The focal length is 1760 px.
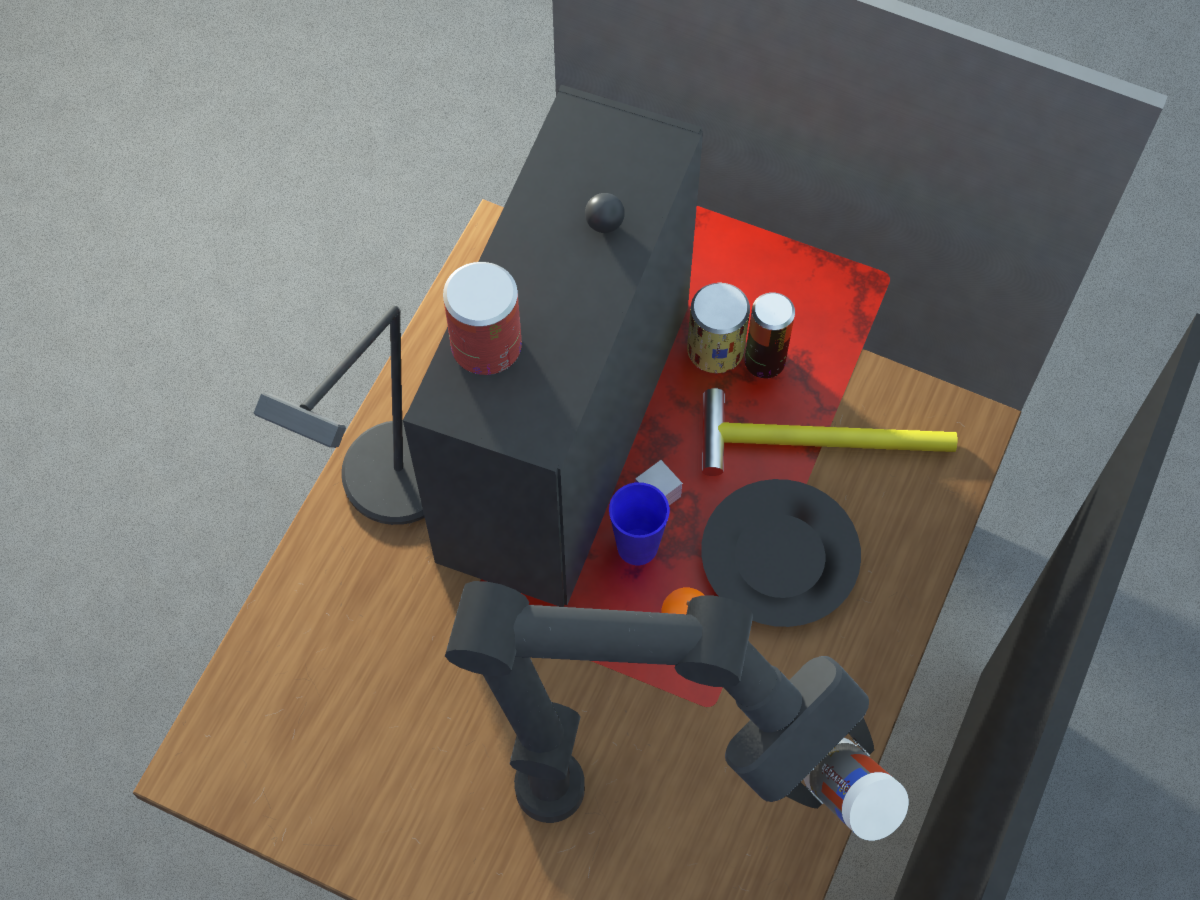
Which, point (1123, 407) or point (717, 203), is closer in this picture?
point (717, 203)

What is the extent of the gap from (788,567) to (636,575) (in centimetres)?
18.6

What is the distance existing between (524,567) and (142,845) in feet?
3.938

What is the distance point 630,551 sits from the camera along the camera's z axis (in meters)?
2.105

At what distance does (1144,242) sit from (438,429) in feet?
6.765

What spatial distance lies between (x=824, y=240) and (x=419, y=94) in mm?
1293

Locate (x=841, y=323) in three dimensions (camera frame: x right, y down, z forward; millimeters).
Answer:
(315, -165, 2302)

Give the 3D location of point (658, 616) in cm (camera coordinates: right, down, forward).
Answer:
(5.3, 15.2, 160.8)

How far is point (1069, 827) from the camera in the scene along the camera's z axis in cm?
292.1

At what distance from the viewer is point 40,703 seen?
3.017 m

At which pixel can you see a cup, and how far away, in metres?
[638, 518], 2.148 metres

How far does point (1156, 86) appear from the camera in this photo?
358.3 centimetres

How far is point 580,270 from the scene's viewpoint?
1.887 m

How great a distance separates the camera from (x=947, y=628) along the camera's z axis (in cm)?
307.4

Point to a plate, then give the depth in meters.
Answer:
(781, 552), 2.157 meters

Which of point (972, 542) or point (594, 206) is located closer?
point (594, 206)

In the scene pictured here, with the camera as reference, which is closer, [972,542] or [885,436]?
[885,436]

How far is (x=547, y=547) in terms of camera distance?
1.974 metres

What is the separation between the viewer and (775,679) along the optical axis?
1.651 meters
